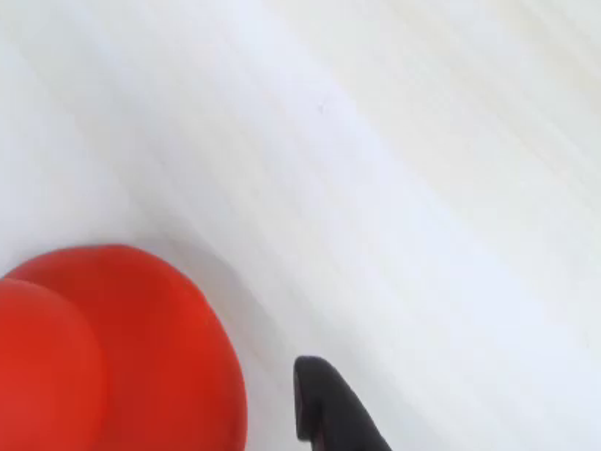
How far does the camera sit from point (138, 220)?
0.406 ft

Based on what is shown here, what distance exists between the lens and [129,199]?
0.406ft

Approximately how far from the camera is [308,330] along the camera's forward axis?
0.128m

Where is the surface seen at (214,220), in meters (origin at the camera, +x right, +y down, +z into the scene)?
(-0.021, -0.001, 0.127)

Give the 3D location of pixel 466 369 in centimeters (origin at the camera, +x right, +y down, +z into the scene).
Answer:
(3.9, 3.5, 13.4)

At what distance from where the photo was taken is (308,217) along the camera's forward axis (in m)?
0.133

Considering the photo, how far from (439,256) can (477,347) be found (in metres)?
0.023

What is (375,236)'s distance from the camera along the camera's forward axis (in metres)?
0.136

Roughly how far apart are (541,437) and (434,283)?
41 millimetres

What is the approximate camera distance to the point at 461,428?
0.424 feet

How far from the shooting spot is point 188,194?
127 mm

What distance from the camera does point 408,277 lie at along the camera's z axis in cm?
13.6

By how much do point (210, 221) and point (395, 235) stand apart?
4.7 centimetres

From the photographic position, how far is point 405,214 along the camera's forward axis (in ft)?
0.452

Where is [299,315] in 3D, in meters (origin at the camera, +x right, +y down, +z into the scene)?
(0.000, 0.022, 0.128)

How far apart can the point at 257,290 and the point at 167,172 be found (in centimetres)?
3.8
